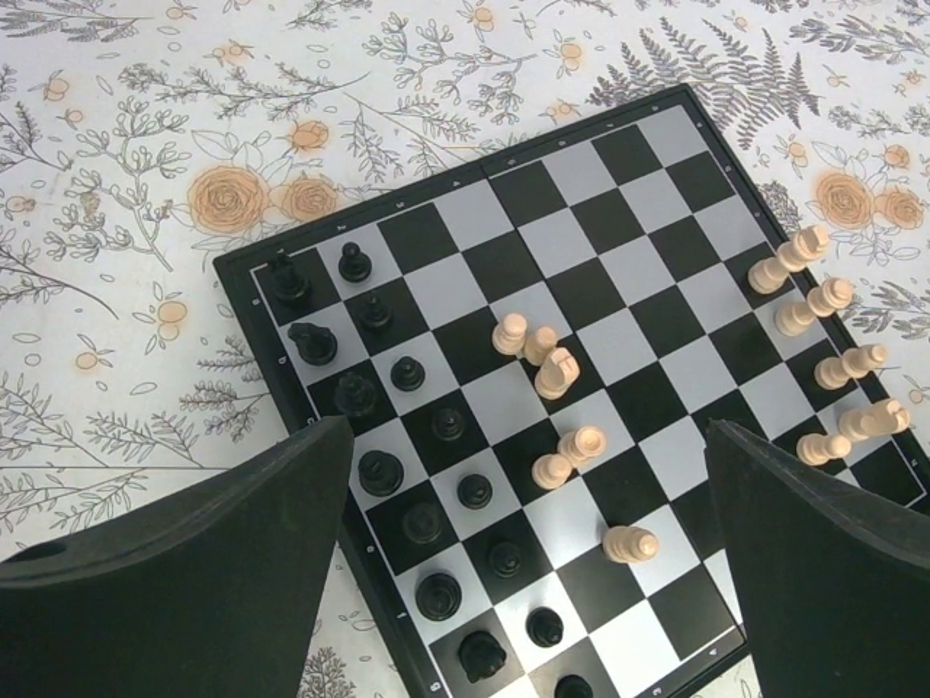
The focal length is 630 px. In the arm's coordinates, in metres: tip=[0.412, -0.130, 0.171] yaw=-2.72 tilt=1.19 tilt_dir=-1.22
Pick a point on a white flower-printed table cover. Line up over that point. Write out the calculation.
White flower-printed table cover: pixel (150, 130)
Where the gripper would land: (480, 490)
Error right in the picture ≈ -0.177 m
Error up in the picture ≈ 0.185 m
Picture right, in the arm's axes = (cos(yaw), sin(yaw)) = (cos(-2.72), sin(-2.72)) = (-0.912, -0.409)
Picture up, in the arm's axes = (-sin(yaw), cos(yaw)) = (0.409, -0.912)
Move = error right × picture right + error up × picture up = -0.177 × (-0.912, -0.409) + 0.185 × (0.409, -0.912) = (0.237, -0.096) m
Target = tip + move = (0.412, -0.130) + (0.237, -0.096) = (0.649, -0.226) m
Distance to move = √(0.237² + (-0.096)²) = 0.256 m
Lined up already (within 0.02 m)? 0.256 ≥ 0.02, so no
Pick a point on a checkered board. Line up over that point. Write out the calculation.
Checkered board: pixel (599, 231)
Where the gripper would land: (480, 490)
Error right in the picture ≈ 0.060 m
Error up in the picture ≈ 0.138 m
Picture right, in the arm's axes = (cos(yaw), sin(yaw)) = (cos(-2.72), sin(-2.72)) = (-0.912, -0.409)
Picture up, in the arm's axes = (-sin(yaw), cos(yaw)) = (0.409, -0.912)
Move = error right × picture right + error up × picture up = 0.060 × (-0.912, -0.409) + 0.138 × (0.409, -0.912) = (0.002, -0.150) m
Target = tip + move = (0.412, -0.130) + (0.002, -0.150) = (0.414, -0.280) m
Distance to move = √(0.002² + (-0.150)²) = 0.150 m
Lined up already (within 0.02 m)? 0.150 ≥ 0.02, so no
